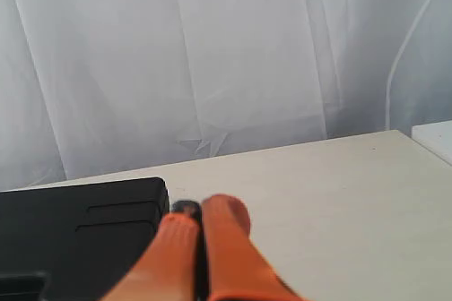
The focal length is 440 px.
### Which way to the case @ (35,253) from the tool tip, left or right?
Left

### 0.1m forward along the gripper axis — would that still leave it short of the case @ (35,253)?
Yes

### How far do you have to raise or lower the gripper, in its own frame, to point straight at the case @ (35,253)?
Down 0.211m

